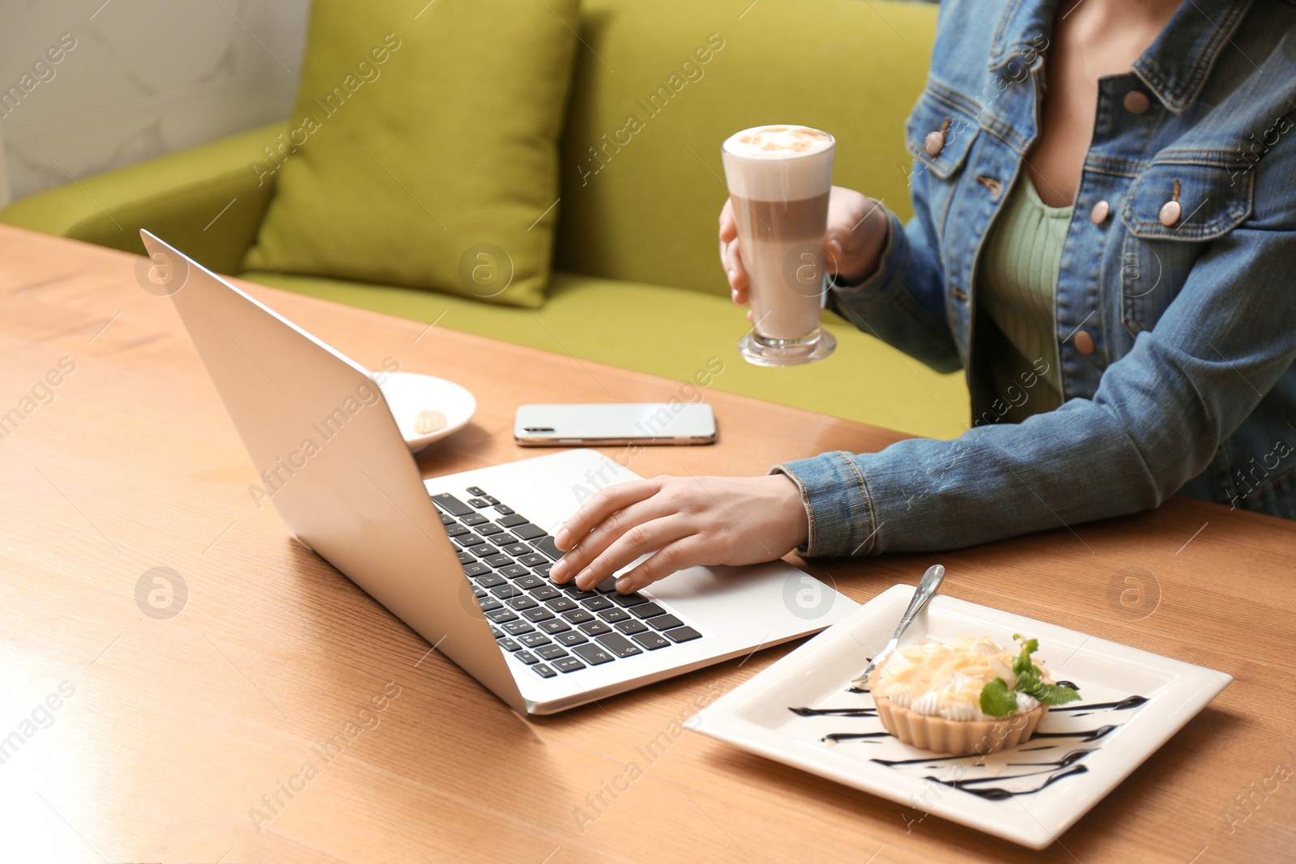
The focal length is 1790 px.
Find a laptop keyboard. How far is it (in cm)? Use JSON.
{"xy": [546, 602], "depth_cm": 96.8}
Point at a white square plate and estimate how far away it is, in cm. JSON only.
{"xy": [993, 780], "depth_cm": 82.1}
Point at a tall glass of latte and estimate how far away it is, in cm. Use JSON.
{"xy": [783, 239], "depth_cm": 117.9}
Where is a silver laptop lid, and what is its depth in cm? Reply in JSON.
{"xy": [330, 460], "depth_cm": 90.4}
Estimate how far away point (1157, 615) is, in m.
0.95
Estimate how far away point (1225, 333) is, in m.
1.09
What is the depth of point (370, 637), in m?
0.95
